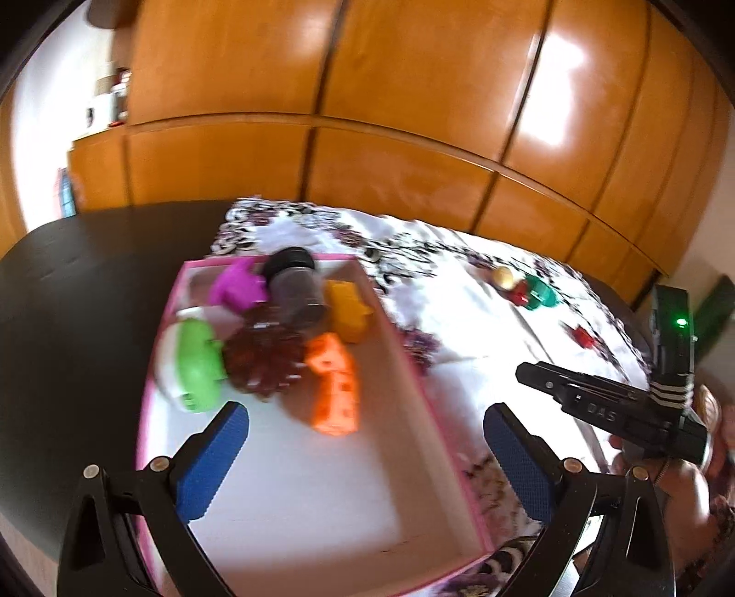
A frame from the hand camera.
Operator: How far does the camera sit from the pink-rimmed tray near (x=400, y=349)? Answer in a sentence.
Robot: The range from the camera to the pink-rimmed tray near (x=400, y=349) is 21.9 centimetres.
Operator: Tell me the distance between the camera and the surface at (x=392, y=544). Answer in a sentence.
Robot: Looking through the camera, the surface at (x=392, y=544) is about 13.3 centimetres away.
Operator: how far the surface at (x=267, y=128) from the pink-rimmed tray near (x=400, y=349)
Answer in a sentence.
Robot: The distance separating the surface at (x=267, y=128) and the pink-rimmed tray near (x=400, y=349) is roughly 44.3 centimetres.
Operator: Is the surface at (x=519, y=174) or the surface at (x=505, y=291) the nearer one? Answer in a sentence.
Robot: Comparing the surface at (x=519, y=174) and the surface at (x=505, y=291), the smaller distance from the camera belongs to the surface at (x=505, y=291).
